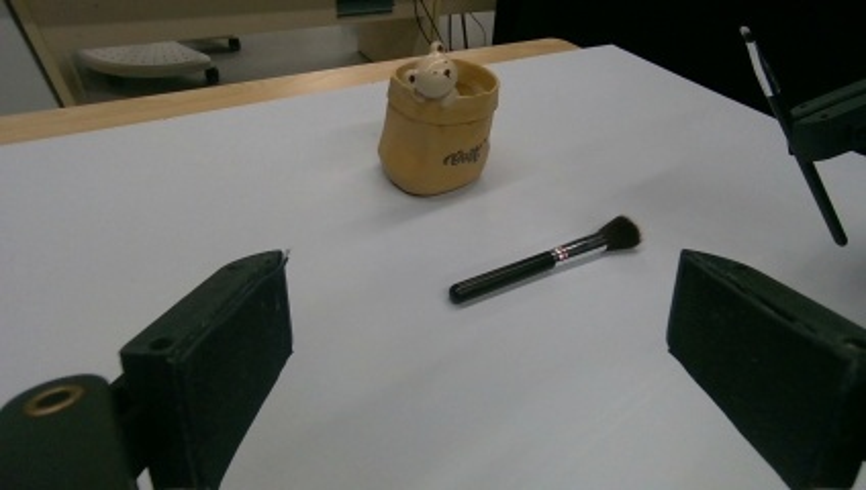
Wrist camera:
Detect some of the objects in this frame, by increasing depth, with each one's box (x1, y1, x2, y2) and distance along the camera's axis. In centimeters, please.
- white animal figurine: [404, 41, 458, 106], 26.5 cm
- black makeup brush: [449, 216, 641, 304], 30.2 cm
- yellow pot: [378, 59, 498, 196], 30.3 cm
- white chair base: [80, 41, 219, 84], 161.1 cm

